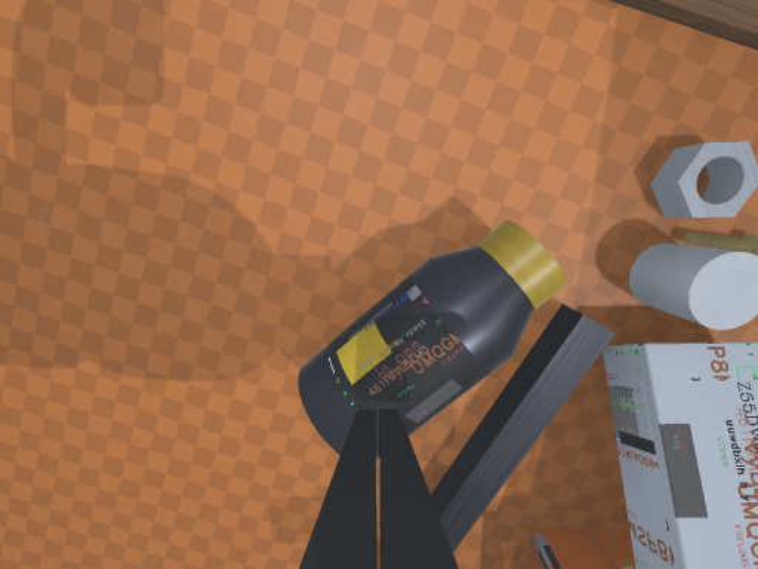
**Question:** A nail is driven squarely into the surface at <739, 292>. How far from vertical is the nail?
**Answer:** 0 deg

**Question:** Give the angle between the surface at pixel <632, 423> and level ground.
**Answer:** 90 deg

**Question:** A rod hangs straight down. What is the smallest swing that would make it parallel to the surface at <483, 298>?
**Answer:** 58 deg

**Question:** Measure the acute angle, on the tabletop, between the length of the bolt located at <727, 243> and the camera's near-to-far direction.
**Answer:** 85 deg

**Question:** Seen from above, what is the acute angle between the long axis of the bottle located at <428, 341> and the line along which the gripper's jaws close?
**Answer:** 41 deg

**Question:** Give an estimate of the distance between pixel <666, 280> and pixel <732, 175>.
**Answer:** 46mm

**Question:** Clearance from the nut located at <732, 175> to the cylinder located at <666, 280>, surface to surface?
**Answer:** 11mm

